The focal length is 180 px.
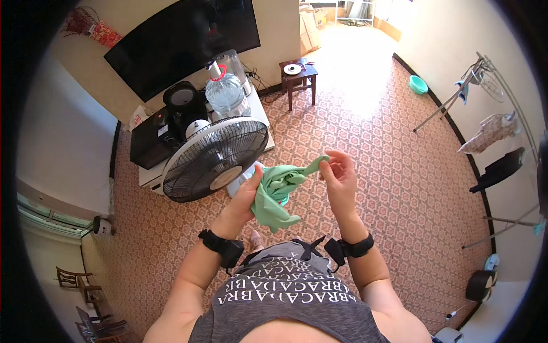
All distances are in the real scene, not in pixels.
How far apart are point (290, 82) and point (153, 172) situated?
4.783ft

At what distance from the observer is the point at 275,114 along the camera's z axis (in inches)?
67.35

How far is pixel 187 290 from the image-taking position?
25.3 cm

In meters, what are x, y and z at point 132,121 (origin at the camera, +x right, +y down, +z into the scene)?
(-1.415, -0.496, 1.112)

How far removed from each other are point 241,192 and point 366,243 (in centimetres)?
28.9

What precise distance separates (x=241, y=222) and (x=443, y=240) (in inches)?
79.71

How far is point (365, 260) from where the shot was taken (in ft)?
1.052

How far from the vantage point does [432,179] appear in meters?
1.352

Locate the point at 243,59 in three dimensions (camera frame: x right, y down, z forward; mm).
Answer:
(-368, -1031, 1288)

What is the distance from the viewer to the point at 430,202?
130.4 cm

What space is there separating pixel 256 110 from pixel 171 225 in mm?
1404

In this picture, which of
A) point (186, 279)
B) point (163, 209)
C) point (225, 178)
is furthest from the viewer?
point (163, 209)

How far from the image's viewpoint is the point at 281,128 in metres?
1.664

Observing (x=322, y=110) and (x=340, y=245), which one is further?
(x=322, y=110)

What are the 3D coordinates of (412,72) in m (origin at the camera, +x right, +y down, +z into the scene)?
(2.063, -1.654, 1.899)

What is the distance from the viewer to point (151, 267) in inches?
54.75

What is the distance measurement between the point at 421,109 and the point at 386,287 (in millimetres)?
2345

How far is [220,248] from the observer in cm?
33.4

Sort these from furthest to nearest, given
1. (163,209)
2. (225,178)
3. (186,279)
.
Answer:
(163,209)
(225,178)
(186,279)

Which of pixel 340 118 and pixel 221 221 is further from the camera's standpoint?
pixel 340 118

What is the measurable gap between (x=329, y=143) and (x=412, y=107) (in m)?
1.343

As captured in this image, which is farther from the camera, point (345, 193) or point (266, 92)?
point (266, 92)

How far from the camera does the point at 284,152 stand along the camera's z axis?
1.577 m
